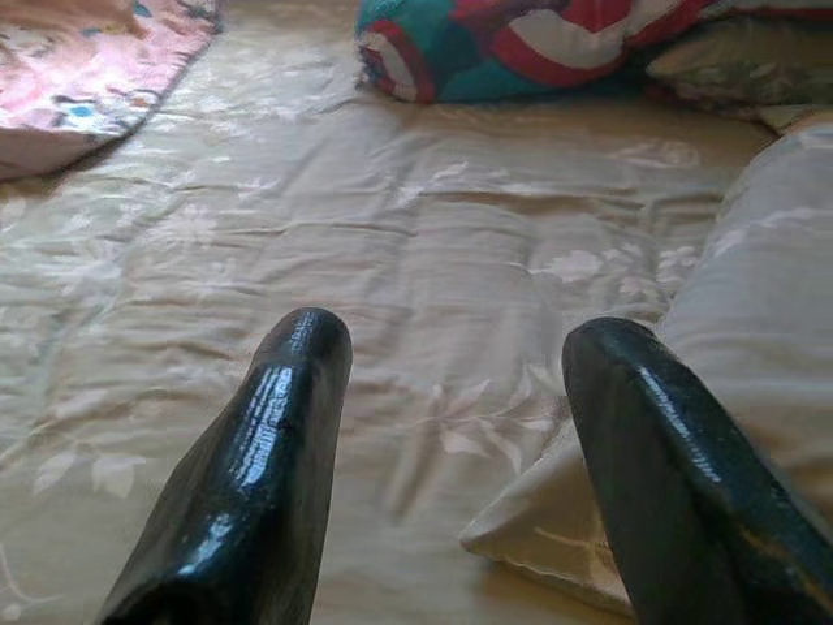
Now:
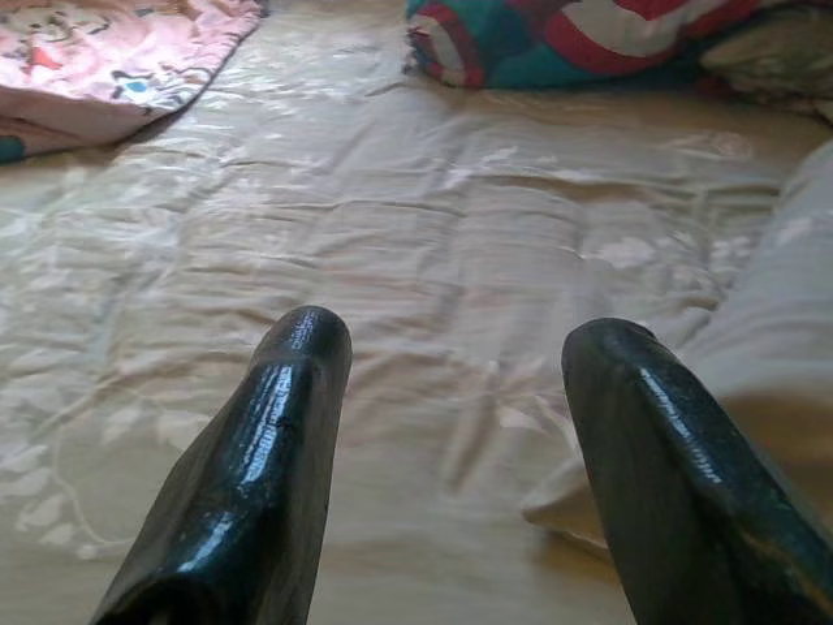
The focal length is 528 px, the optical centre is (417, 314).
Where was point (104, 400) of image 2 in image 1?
[38, 446]
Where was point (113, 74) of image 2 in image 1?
[55, 99]
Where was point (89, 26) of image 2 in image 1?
[31, 48]
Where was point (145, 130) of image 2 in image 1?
[88, 157]
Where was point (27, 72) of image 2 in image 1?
out of view
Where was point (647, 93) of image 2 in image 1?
[597, 102]
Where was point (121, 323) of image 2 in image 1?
[59, 363]
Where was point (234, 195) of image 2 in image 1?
[181, 223]
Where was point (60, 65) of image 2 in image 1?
[0, 91]
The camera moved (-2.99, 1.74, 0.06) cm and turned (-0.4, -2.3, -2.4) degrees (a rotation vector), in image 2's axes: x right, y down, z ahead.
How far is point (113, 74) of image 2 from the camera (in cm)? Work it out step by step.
Match in image 1: (55, 99)
Lens distortion: small
Without the rotation = (55, 99) rotated by (0.4, 2.3, 2.4) degrees = (93, 86)
Parallax in x = 93 - 113 = -20 px
Pixels from centre = 93 - 417 = -324 px
Depth = (focal length × move right - pixels from centre × move ahead) / parallax = (528 × (-2.99) - (-324) × 0.06) / (-20) = (-1578.72 - (-19.44)) / (-20) = -1559.28 / (-20) = 78.0 cm
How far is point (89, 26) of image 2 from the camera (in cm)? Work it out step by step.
Match in image 1: (31, 48)
Lens distortion: small
Without the rotation = (31, 48) rotated by (0.4, 2.3, 2.4) degrees = (72, 36)
Parallax in x = 72 - 89 = -17 px
Pixels from centre = 72 - 417 = -345 px
Depth = (focal length × move right - pixels from centre × move ahead) / parallax = (528 × (-2.99) - (-345) × 0.06) / (-17) = (-1578.72 - (-20.7)) / (-17) = -1558.02 / (-17) = 91.6 cm
